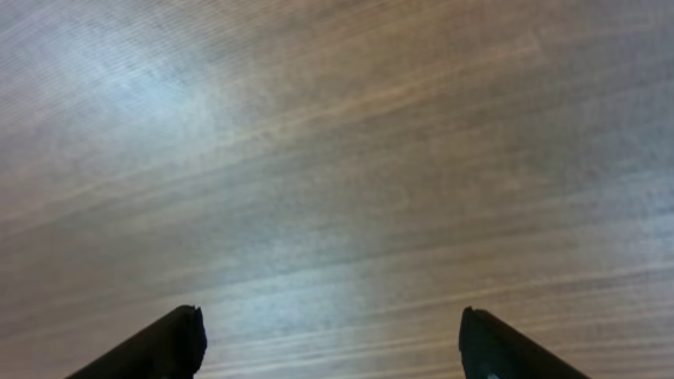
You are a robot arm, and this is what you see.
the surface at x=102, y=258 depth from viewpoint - 10.5 inches.
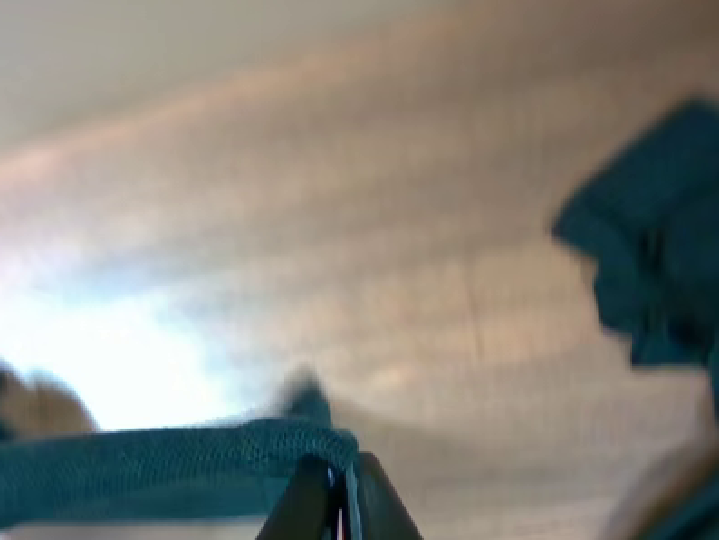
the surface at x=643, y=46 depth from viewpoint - 22.6 inches.
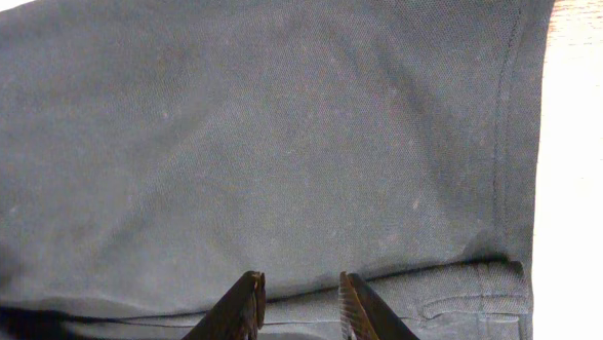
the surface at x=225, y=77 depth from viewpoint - 7.3 inches.
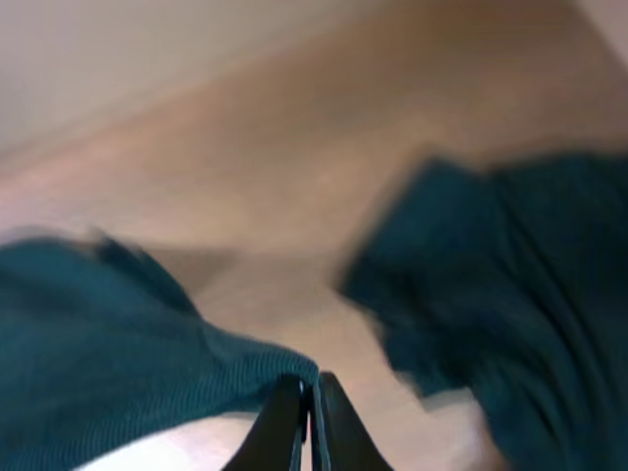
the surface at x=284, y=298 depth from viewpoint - 17.1 inches.
